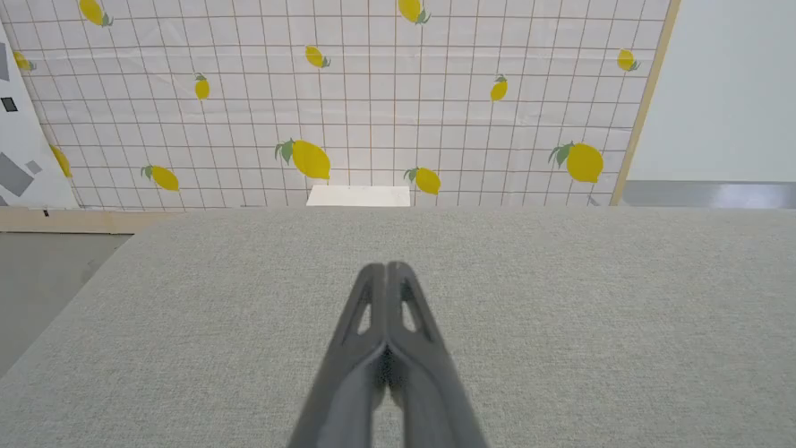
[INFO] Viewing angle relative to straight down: 59 degrees
